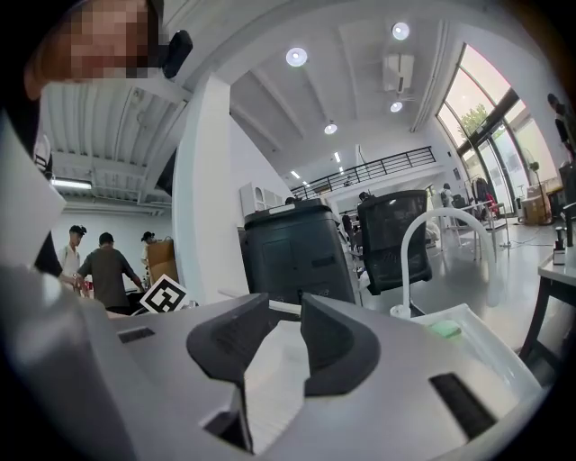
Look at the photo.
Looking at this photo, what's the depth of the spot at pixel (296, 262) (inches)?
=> 26.5 in
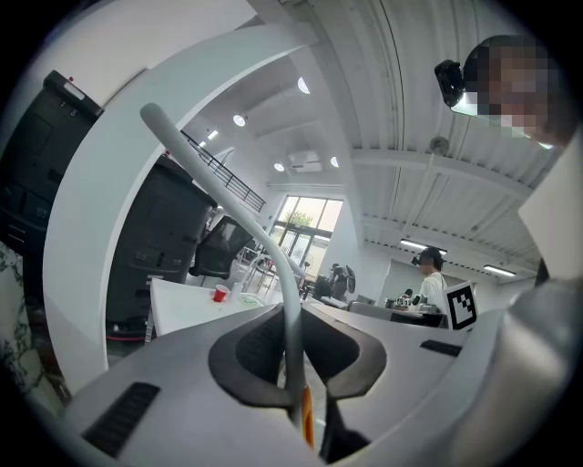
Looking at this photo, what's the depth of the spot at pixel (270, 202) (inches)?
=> 274.2 in
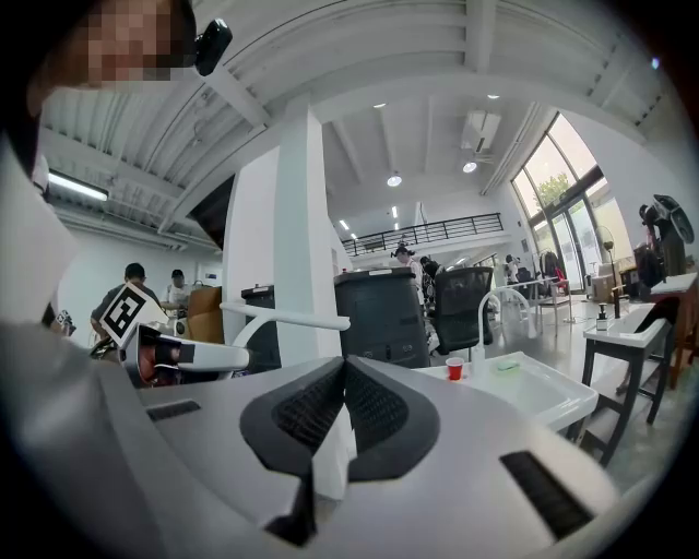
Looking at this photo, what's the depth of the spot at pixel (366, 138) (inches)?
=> 168.0 in
